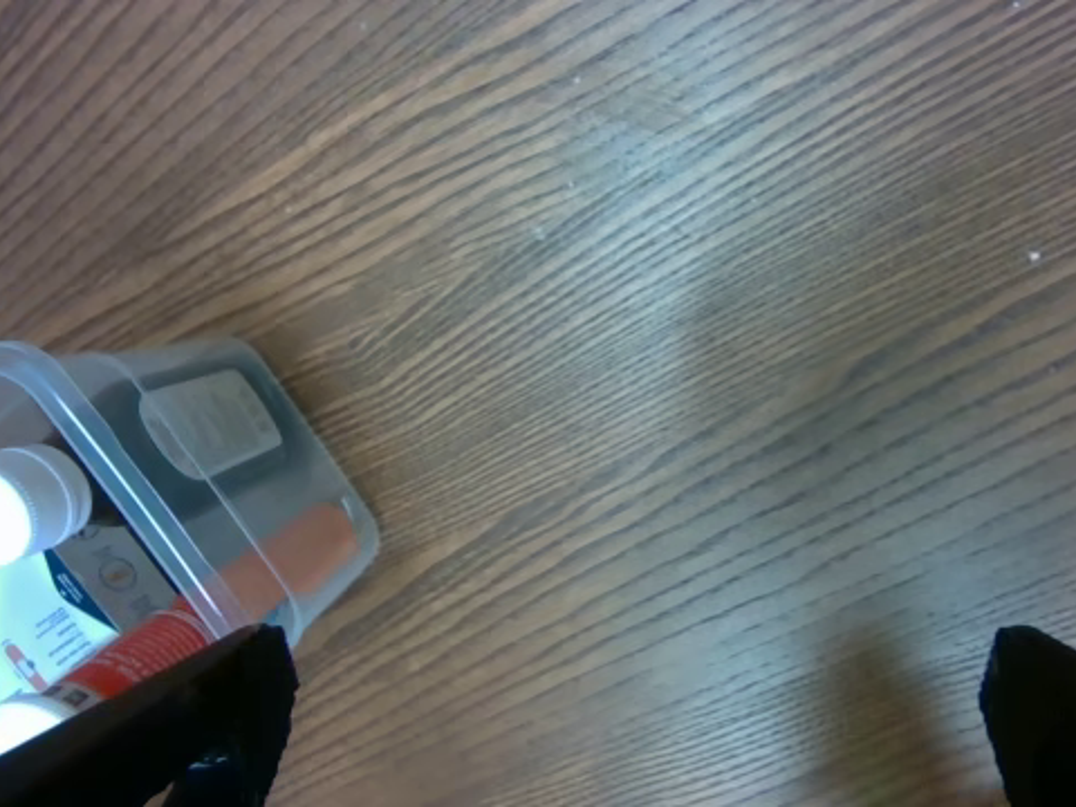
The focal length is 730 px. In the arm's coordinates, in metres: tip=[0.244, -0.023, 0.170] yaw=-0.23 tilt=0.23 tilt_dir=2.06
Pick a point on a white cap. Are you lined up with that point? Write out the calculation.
White cap: at (14, 496)
Going straight down, the gripper lands at: (706, 372)
Gap right in the image ≈ -0.178 m
Gap up in the image ≈ -0.017 m
Image right, in the arm's axes = (cos(yaw), sin(yaw)) = (cos(-0.23), sin(-0.23)) = (0.974, -0.228)
Image up, in the arm's axes = (-sin(yaw), cos(yaw)) = (0.228, 0.974)
Move = gap right × image right + gap up × image up = -0.178 × (0.974, -0.228) + (-0.017) × (0.228, 0.974) = (-0.177, 0.024) m
New position = tip + move = (0.244, -0.023) + (-0.177, 0.024) = (0.067, 0.001) m
Length of the move = √((-0.177)² + 0.024²) = 0.179 m
Lined up (within 0.02 m)? 0.179 ≥ 0.02, so no
